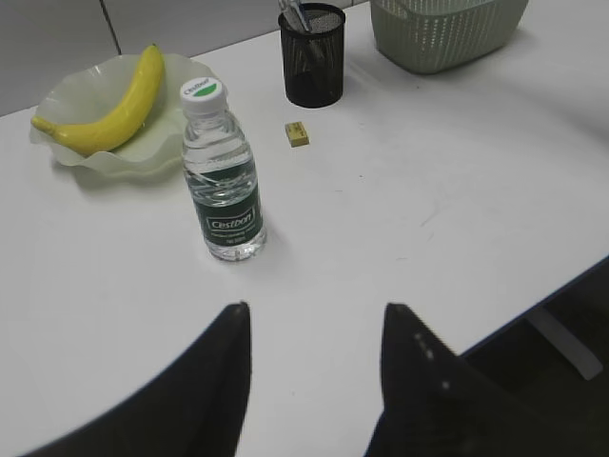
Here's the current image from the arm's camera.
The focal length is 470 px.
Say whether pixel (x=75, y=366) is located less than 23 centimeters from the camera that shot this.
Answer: nope
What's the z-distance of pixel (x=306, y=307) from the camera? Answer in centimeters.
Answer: ~40.3 centimeters
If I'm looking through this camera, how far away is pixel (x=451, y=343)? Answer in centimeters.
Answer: ~37.6 centimeters
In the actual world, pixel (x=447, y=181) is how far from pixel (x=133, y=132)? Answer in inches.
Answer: ~14.5 inches
